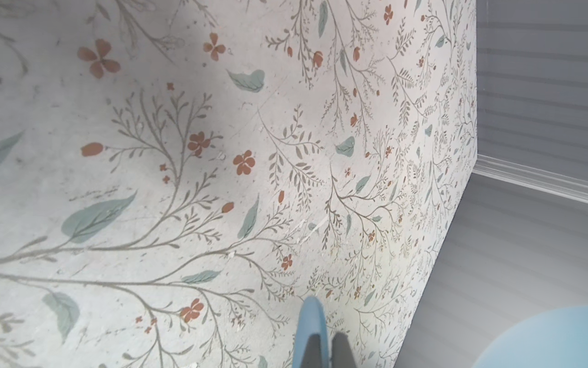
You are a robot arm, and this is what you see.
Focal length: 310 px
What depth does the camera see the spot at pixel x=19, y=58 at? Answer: 4.7 inches.
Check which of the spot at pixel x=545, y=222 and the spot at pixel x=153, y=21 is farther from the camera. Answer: The spot at pixel x=545, y=222.
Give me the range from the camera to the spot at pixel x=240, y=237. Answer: 8.8 inches.
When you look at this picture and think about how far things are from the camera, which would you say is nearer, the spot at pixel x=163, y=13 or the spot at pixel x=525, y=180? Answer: The spot at pixel x=163, y=13.
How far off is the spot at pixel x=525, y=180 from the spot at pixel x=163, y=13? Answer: 36.2 inches.
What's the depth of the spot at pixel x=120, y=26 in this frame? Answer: 5.5 inches.
